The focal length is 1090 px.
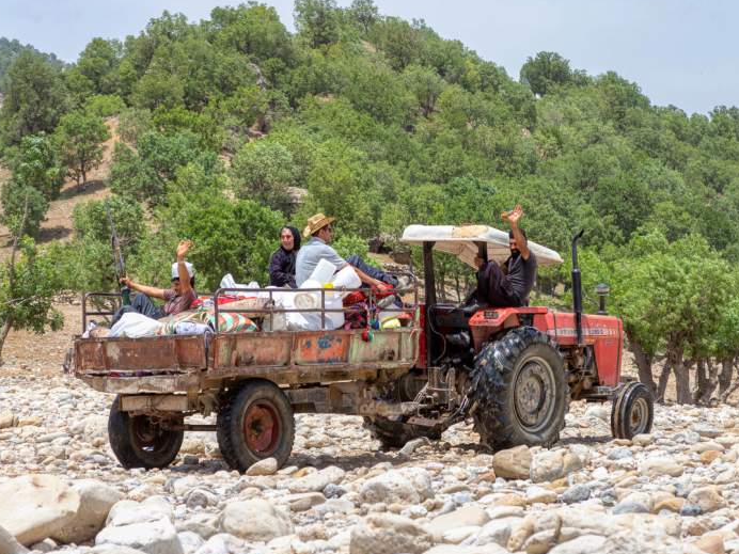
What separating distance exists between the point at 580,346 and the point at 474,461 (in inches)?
111

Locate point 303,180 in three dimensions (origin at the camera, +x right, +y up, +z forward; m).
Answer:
(-4.78, 7.00, 79.13)

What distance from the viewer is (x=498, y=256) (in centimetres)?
1275

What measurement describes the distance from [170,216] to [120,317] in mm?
45148

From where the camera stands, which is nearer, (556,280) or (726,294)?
(726,294)

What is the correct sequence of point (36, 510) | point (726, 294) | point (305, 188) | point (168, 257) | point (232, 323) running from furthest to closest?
point (305, 188)
point (168, 257)
point (726, 294)
point (232, 323)
point (36, 510)

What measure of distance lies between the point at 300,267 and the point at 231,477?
2457 mm

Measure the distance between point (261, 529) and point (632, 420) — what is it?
24.2ft

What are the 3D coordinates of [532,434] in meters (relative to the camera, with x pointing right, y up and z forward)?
(1.70, -1.65, 11.34)

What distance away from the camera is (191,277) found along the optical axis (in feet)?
38.9

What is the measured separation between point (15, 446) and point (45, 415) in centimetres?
481

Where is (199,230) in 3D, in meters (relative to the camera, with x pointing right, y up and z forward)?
(-7.16, 1.97, 45.68)

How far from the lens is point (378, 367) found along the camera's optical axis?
433 inches

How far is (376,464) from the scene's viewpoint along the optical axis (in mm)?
10951

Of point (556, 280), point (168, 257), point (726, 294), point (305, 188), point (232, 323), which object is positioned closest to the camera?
point (232, 323)

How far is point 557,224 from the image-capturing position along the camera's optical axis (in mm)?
73321

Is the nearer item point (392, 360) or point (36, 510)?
point (36, 510)

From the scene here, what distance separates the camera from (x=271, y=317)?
33.9ft

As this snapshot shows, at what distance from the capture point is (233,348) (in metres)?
9.87

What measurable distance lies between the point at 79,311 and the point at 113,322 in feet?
146

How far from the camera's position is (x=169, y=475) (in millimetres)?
10556

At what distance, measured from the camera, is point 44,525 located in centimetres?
706

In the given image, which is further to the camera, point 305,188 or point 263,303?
point 305,188
